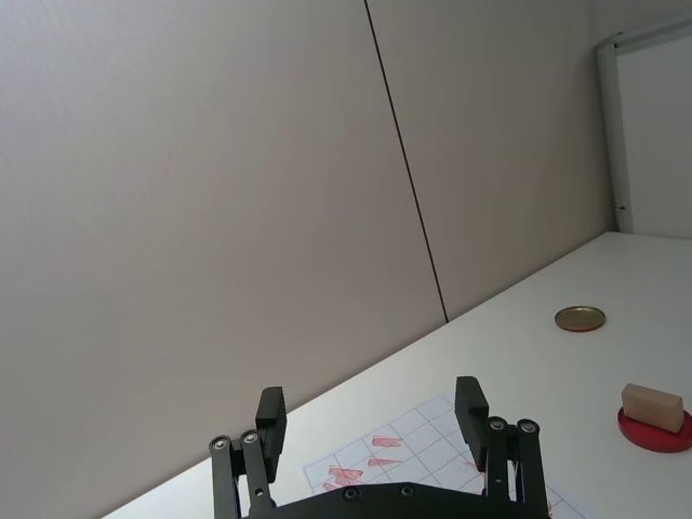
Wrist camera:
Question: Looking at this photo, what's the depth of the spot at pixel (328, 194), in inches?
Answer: Maybe 22.7 in.

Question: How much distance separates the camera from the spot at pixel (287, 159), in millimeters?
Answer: Somewhere near 545 mm.

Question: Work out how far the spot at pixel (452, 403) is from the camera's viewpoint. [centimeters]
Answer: I'd say 51.1 cm.

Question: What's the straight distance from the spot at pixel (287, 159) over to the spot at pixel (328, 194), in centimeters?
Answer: Looks like 7.2 cm.

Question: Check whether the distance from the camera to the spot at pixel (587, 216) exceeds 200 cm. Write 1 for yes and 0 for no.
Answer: 0

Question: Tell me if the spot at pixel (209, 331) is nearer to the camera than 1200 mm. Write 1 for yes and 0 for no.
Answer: 1

